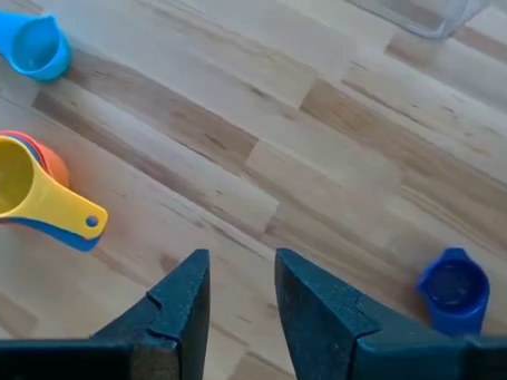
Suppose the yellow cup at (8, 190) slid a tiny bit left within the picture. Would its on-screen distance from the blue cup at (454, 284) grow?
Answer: Yes
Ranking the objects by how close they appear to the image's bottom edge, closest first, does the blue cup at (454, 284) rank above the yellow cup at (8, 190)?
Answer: Yes
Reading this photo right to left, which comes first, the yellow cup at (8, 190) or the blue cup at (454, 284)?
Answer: The blue cup
